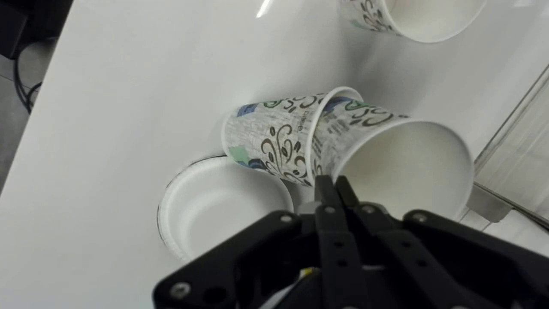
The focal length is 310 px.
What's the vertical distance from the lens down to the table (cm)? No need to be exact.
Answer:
about 33 cm
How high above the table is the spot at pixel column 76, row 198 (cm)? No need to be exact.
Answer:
about 0 cm
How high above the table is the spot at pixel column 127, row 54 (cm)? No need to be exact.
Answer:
about 0 cm
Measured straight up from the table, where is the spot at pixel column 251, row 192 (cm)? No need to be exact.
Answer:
about 4 cm
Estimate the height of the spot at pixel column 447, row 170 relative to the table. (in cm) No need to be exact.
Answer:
about 17 cm
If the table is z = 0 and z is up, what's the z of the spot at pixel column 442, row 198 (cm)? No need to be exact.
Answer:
about 17 cm
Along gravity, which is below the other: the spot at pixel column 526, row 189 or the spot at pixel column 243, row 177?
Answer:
the spot at pixel column 243, row 177
